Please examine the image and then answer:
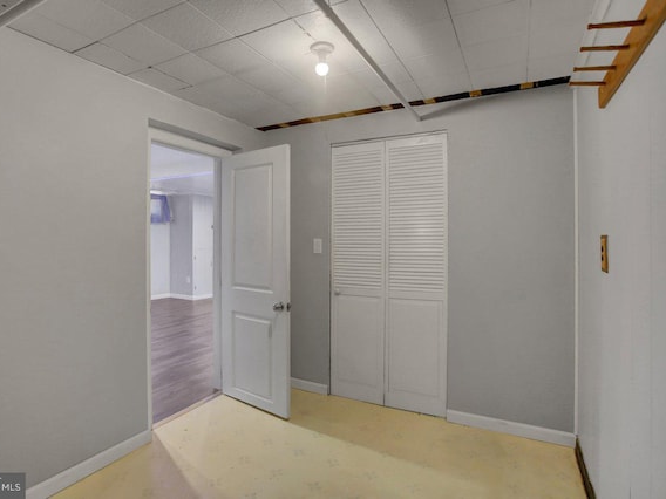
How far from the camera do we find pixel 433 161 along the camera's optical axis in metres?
2.92

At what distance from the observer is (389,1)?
5.33 feet

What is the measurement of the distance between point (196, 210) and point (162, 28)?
23.4 feet

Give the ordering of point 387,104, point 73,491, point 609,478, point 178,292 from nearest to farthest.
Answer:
point 609,478 → point 73,491 → point 387,104 → point 178,292

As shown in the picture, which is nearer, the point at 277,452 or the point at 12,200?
the point at 12,200

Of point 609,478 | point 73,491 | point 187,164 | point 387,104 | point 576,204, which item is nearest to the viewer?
point 609,478

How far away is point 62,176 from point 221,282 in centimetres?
161

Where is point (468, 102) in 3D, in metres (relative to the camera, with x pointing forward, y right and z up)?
(2.78, 1.01, 1.11)

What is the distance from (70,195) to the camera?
80.4 inches

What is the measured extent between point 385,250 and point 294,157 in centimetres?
126

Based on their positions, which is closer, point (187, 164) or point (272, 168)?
point (272, 168)

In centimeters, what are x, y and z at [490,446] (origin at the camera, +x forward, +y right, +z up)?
(252, 107, -135)

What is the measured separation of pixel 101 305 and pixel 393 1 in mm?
2310

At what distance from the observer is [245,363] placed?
3.08 metres

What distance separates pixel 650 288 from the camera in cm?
114

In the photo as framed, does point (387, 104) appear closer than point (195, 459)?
No

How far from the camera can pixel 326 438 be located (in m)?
2.58

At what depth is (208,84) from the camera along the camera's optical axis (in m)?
2.46

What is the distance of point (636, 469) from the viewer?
125cm

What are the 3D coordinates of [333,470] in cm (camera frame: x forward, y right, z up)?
(222, 0, -135)

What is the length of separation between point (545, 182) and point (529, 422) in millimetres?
1695

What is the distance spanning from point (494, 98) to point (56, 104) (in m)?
2.83

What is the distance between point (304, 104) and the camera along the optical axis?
2.91 metres
